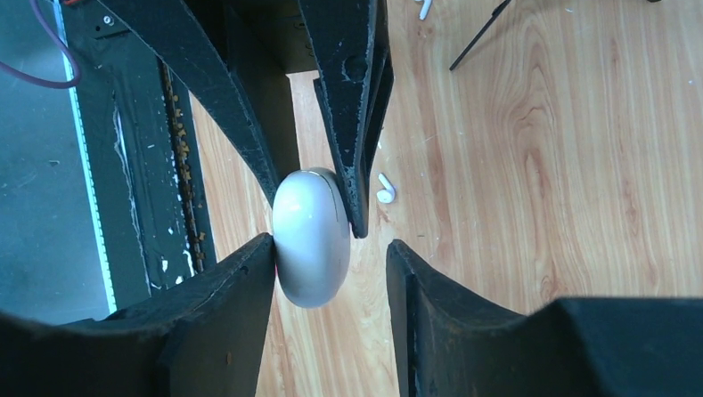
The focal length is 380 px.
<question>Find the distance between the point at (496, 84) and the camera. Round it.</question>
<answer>38 cm</answer>
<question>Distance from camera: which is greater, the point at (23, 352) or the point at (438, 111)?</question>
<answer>the point at (438, 111)</answer>
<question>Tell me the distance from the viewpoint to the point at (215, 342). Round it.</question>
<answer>8 cm</answer>
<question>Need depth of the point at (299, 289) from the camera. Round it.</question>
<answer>14 cm</answer>
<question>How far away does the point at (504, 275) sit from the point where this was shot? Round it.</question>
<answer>39 cm</answer>
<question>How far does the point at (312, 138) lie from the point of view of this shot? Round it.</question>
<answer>42 cm</answer>
